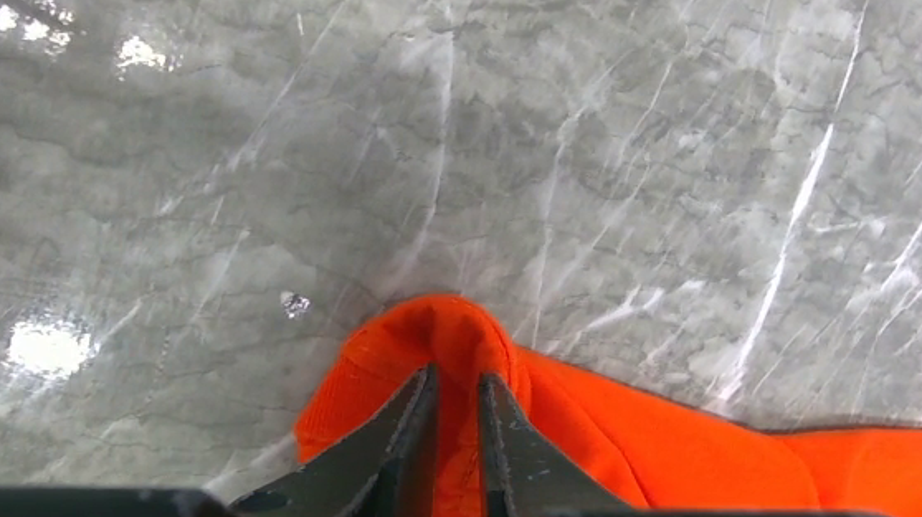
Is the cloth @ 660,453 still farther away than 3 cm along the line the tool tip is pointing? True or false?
False.

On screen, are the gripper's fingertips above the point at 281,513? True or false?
True.

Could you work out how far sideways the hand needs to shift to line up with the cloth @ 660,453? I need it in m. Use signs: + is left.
-0.062

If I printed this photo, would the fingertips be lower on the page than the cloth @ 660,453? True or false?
False.

